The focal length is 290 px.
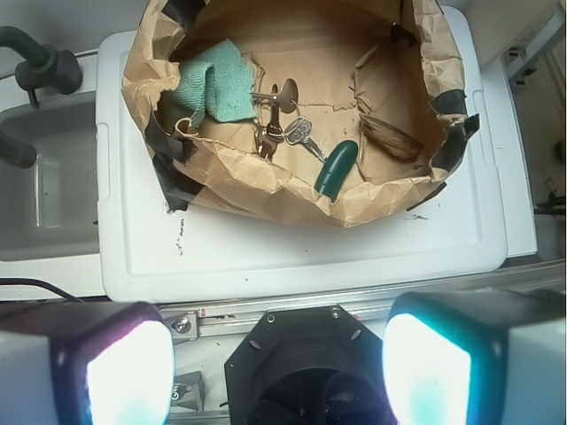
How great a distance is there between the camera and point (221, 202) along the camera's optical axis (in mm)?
225

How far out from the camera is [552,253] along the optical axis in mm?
282

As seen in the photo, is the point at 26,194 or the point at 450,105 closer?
the point at 450,105

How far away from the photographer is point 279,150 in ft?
0.996

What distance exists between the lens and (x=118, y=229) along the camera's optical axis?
11.99 inches

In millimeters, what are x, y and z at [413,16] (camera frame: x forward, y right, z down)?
(214, 112, -157)

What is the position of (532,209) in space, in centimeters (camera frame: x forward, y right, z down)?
(28.7, 27.9, -0.8)

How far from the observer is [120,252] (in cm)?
30.2

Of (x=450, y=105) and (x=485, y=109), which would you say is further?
(x=485, y=109)

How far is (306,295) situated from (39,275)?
0.297 metres

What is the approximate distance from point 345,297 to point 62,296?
0.302 meters

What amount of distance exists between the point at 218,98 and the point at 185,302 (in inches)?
8.43

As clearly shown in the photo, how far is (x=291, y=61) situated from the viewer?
12.22 inches

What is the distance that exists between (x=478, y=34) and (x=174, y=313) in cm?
43.8

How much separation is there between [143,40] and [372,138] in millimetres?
220

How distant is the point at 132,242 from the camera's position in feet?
0.999

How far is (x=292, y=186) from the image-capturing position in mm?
178

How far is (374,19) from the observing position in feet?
0.944

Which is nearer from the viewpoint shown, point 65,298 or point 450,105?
point 450,105

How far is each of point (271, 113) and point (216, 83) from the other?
0.213 feet

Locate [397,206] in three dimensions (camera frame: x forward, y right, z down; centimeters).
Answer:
(19.1, 8.4, -0.7)
